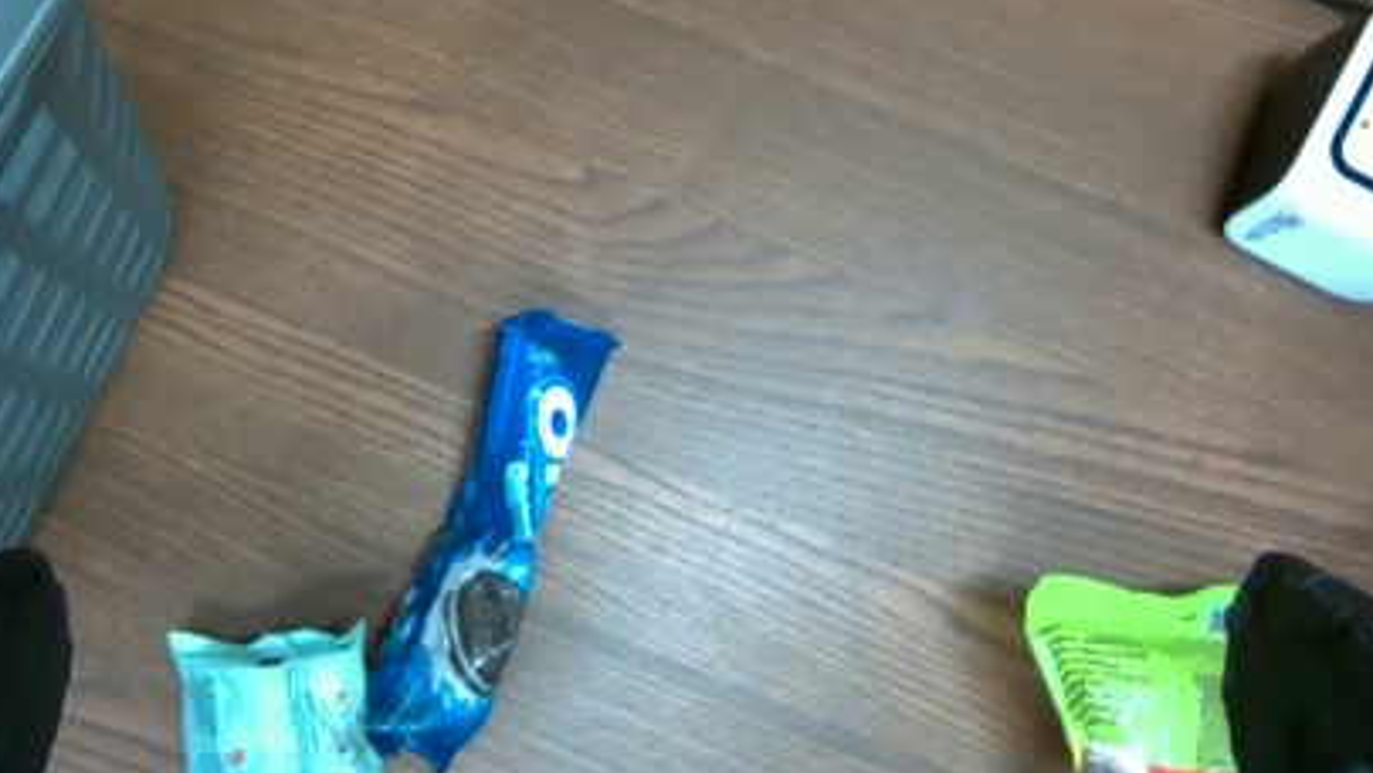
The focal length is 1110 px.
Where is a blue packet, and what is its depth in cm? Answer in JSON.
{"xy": [449, 635], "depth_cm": 43.7}
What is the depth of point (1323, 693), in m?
0.075
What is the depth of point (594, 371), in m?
0.482
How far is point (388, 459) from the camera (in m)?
0.483
